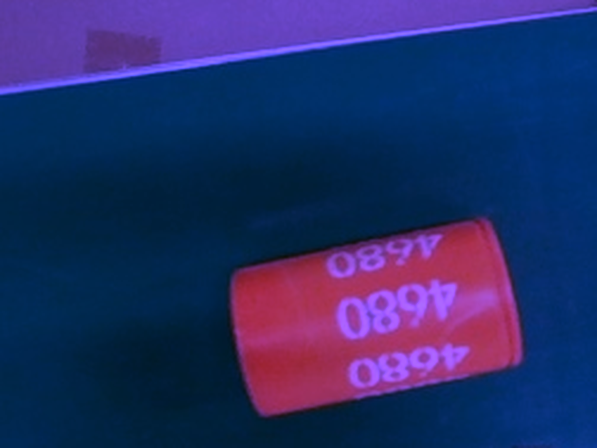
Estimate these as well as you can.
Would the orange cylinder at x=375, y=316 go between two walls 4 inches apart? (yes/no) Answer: yes
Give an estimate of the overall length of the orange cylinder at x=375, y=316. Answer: 3.0 inches
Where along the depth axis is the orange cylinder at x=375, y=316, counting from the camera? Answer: 9.6 inches
